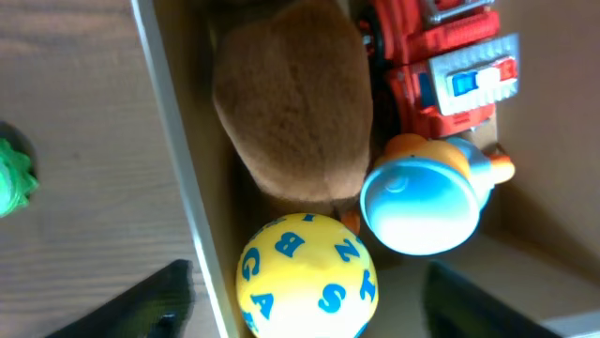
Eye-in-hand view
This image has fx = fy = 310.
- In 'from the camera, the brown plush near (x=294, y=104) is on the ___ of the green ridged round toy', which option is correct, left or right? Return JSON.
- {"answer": "right"}
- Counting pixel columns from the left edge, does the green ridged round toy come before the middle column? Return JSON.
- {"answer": "yes"}
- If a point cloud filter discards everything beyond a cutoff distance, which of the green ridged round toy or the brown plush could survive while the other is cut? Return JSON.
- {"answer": "the brown plush"}
